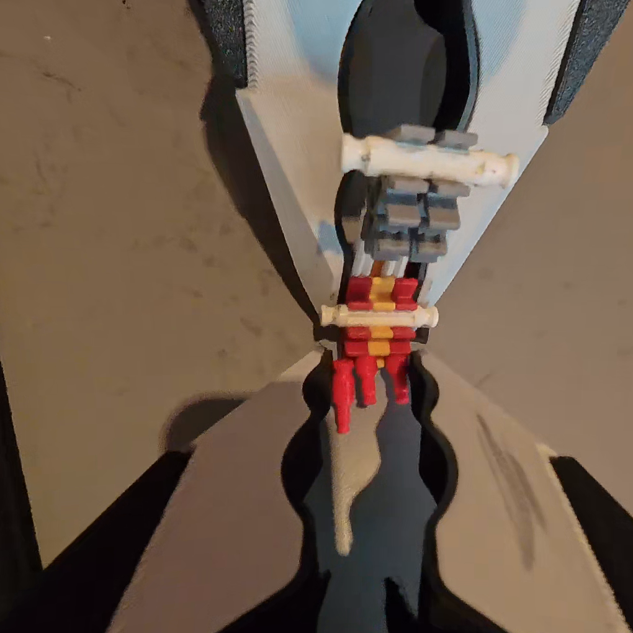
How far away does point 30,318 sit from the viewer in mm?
165

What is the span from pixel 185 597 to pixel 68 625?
0.01 metres

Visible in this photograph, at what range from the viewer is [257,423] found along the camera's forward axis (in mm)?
103

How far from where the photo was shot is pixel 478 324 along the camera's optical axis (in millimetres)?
159

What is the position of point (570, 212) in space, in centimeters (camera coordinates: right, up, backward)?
(8.9, 3.4, -17.3)

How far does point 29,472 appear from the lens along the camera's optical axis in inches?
5.81

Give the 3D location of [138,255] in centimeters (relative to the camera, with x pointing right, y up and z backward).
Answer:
(-5.4, 1.6, -17.2)

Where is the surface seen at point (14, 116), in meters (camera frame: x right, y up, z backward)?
(-0.095, 0.060, -0.192)

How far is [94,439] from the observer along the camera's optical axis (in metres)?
0.15

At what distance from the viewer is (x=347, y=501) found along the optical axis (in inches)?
5.50

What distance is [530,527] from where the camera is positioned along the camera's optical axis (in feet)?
0.23

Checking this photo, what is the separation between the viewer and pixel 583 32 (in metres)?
0.11

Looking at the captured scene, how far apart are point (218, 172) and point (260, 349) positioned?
63mm

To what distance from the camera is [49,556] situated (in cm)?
13.8
